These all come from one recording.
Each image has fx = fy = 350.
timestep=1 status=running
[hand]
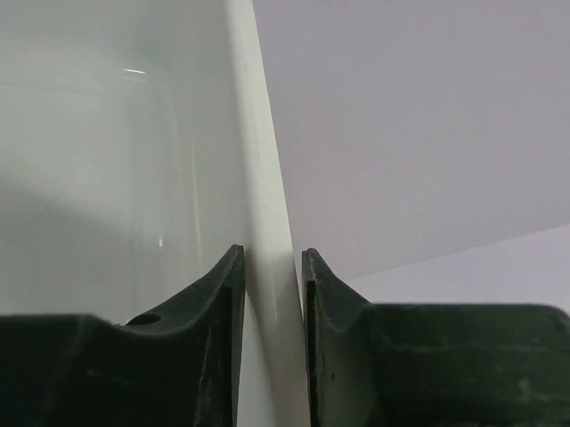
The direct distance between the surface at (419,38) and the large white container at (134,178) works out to 25 cm.
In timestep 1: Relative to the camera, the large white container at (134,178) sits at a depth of 25 cm.
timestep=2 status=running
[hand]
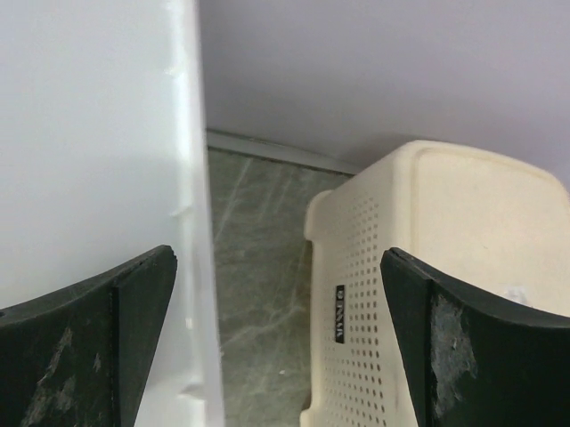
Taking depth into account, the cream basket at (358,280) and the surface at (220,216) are 20 cm apart.
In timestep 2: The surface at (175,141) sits 17 cm from the camera.
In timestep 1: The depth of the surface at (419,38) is 29 cm.
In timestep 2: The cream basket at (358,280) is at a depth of 33 cm.
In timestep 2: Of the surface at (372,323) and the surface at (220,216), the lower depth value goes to the surface at (372,323).
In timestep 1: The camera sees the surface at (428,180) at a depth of 44 cm.
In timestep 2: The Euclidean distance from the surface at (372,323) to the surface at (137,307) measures 23 cm.
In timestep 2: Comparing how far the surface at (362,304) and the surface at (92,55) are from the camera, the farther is the surface at (362,304).
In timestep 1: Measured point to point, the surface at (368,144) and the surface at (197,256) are 22 cm apart.
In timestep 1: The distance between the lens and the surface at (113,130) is 25 cm.
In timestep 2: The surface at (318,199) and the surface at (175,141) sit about 34 cm from each other.
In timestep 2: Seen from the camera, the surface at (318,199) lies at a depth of 49 cm.
